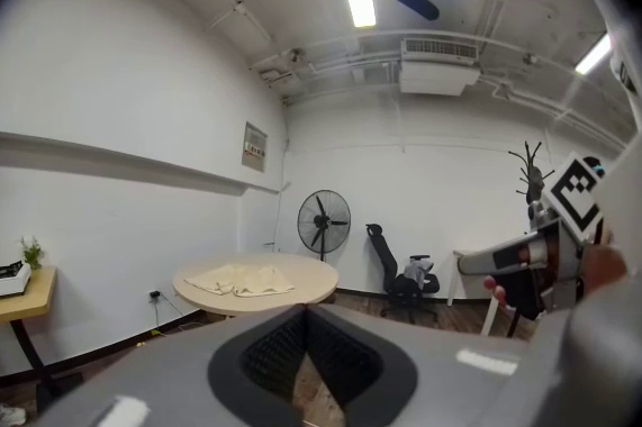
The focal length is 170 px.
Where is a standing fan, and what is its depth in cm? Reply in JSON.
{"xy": [325, 225], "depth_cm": 195.4}
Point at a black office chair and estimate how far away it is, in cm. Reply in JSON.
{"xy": [383, 256], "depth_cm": 166.6}
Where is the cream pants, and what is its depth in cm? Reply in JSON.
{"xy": [241, 278], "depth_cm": 80.9}
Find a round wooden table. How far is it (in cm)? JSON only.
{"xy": [317, 274], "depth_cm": 94.9}
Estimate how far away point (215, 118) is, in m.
1.321
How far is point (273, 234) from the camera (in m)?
2.427
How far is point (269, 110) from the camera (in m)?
2.070
